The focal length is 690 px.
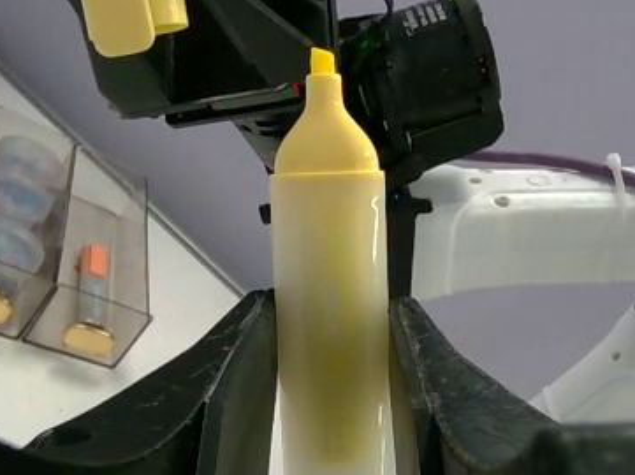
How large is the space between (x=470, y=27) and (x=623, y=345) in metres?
0.24

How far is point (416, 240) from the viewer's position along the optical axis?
1.114ft

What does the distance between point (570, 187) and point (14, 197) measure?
1.495 ft

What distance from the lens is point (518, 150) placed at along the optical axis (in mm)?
695

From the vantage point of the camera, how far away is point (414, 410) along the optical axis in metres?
0.08

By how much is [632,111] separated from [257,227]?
0.43m

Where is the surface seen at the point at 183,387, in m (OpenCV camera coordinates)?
(-0.018, 0.020, 0.094)

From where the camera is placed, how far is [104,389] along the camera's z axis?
563 millimetres

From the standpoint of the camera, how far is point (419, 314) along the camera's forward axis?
0.13 m

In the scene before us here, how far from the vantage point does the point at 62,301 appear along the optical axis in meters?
0.53

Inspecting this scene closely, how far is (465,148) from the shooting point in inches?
12.88

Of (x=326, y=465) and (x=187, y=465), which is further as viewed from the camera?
(x=326, y=465)

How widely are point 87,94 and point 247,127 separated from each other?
2.083 ft

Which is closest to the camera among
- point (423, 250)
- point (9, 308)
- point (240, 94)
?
point (240, 94)

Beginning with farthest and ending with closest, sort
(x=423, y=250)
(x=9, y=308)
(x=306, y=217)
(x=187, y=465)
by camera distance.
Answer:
(x=9, y=308)
(x=423, y=250)
(x=306, y=217)
(x=187, y=465)

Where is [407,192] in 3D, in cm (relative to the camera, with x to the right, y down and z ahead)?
(4.5, -2.2, 34.3)

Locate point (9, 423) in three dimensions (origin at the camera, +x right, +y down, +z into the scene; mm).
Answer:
(-213, 129, 488)

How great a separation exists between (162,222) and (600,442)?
0.81 meters

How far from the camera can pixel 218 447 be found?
0.08 meters

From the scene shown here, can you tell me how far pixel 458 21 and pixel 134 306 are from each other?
0.38 meters

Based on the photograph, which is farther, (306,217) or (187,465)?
(306,217)

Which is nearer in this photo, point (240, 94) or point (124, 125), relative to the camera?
point (240, 94)

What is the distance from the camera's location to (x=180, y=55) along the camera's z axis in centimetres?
22.7
